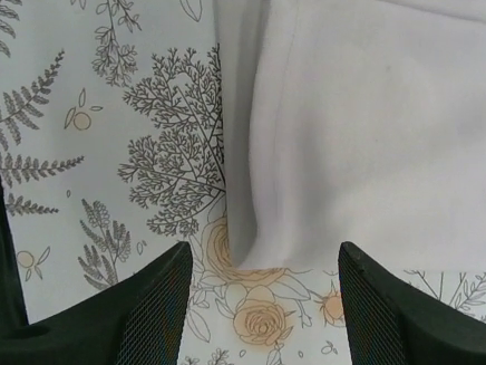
Should the TCP slide left or right to align with the white cloth seen at (429, 138)?
A: right
B: left
A

What is the depth gap between the gripper fingertips and the white cloth seen at (429, 138), along the approach direction only?
A: 58 millimeters
B: 111 millimeters
A

